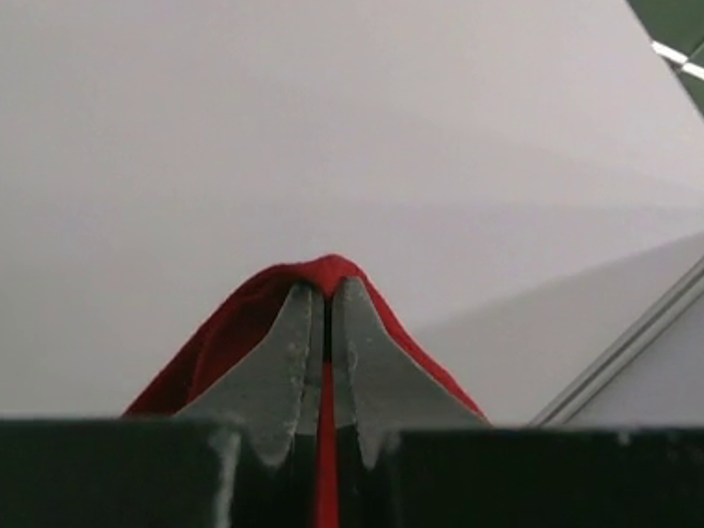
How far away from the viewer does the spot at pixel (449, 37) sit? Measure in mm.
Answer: About 670 millimetres from the camera.
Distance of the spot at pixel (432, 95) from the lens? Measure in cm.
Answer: 69.8 centimetres or so.
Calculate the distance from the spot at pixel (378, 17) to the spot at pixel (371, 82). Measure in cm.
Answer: Somewhere around 6.1 centimetres.
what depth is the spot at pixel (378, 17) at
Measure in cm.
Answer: Somewhere near 63.2 centimetres.
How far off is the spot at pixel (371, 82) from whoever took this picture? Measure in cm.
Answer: Close to 66.6 centimetres.
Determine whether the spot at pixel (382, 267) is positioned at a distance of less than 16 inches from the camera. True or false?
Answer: False
